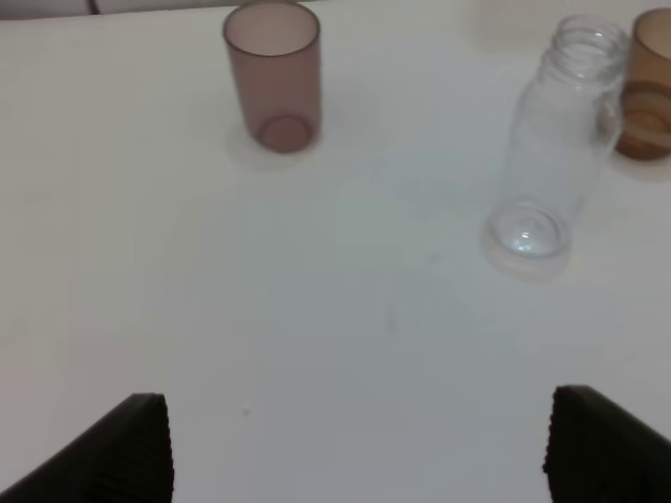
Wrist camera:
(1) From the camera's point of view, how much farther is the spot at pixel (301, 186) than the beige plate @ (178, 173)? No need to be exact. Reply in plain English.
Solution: This photo doesn't show any beige plate.
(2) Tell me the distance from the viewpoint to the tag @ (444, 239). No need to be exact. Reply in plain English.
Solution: The camera can't see the tag from here.
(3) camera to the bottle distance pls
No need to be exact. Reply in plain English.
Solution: The estimated depth of the bottle from the camera is 39 centimetres.
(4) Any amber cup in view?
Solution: Yes.
